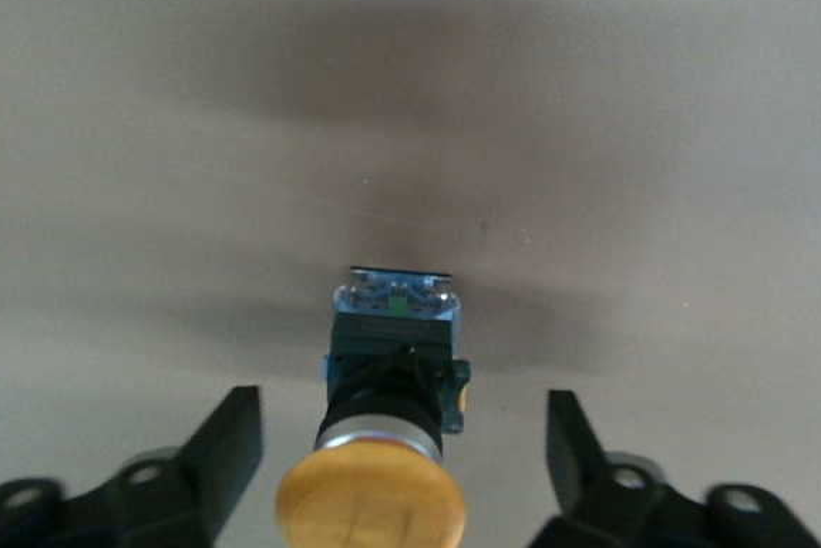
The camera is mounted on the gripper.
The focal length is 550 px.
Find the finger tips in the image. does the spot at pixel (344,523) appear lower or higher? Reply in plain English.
The spot at pixel (344,523) is lower in the image.
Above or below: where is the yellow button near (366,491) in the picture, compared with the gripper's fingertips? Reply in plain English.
The yellow button near (366,491) appears below the gripper's fingertips in the picture.
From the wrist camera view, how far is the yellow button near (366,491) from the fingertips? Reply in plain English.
6 cm in a straight line.
